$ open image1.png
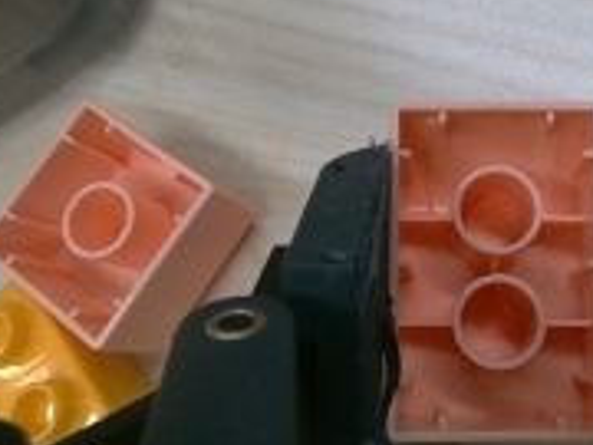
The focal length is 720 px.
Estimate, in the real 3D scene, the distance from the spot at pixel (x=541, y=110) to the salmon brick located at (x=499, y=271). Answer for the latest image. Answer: The direct distance between the spot at pixel (x=541, y=110) and the salmon brick located at (x=499, y=271) works out to 2.3 cm.
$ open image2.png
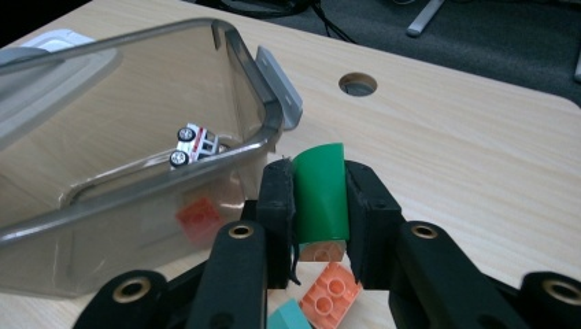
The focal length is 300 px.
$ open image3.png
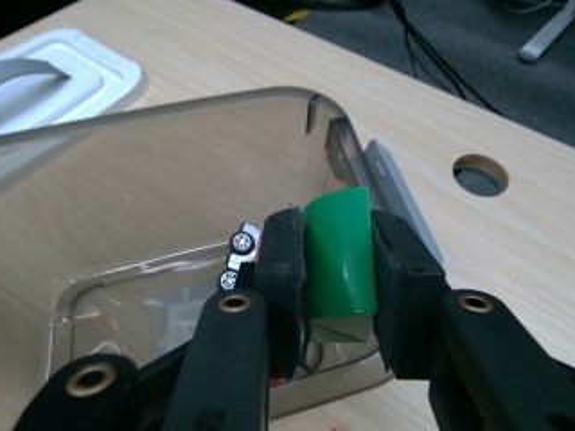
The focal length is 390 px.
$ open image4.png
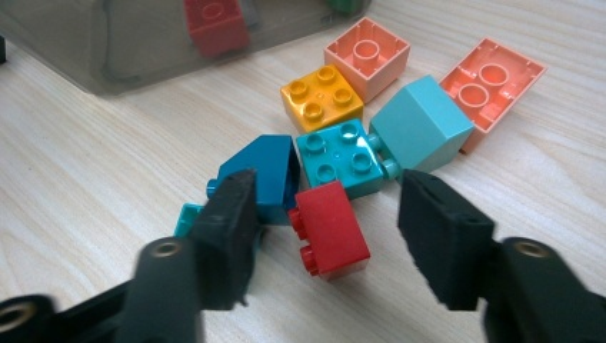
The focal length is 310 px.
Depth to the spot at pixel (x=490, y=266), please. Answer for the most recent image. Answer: The range from the camera to the spot at pixel (x=490, y=266) is 6.9 cm.
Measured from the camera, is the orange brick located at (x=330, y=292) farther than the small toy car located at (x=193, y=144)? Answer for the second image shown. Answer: Nope
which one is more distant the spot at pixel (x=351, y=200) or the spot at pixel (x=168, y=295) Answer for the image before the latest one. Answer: Ranking the spot at pixel (x=351, y=200) and the spot at pixel (x=168, y=295) by depth, the farther comes out as the spot at pixel (x=168, y=295).
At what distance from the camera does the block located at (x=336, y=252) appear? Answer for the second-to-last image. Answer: Relative to the camera, the block located at (x=336, y=252) sits at a depth of 9.1 cm.
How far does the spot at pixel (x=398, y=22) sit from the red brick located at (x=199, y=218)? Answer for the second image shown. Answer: A straight line from the red brick located at (x=199, y=218) to the spot at pixel (x=398, y=22) would be 177.2 cm long.
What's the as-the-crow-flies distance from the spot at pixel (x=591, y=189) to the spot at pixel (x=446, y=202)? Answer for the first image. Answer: The real-world distance between the spot at pixel (x=591, y=189) and the spot at pixel (x=446, y=202) is approximately 2.0 cm.
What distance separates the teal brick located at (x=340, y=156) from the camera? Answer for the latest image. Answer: The teal brick located at (x=340, y=156) lies at roughly 13.9 cm from the camera.
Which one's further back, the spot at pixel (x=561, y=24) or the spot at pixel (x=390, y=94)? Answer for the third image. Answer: Measured from the camera, the farther of the spot at pixel (x=561, y=24) and the spot at pixel (x=390, y=94) is the spot at pixel (x=561, y=24).
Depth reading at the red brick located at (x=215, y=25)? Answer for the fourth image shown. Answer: The camera sees the red brick located at (x=215, y=25) at a depth of 16.8 cm.
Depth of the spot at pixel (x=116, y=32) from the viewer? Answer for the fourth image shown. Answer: Relative to the camera, the spot at pixel (x=116, y=32) sits at a depth of 15.3 cm.
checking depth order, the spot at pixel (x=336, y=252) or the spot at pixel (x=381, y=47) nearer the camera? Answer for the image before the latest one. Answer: The nearer to the camera, of the spot at pixel (x=336, y=252) and the spot at pixel (x=381, y=47), is the spot at pixel (x=336, y=252).
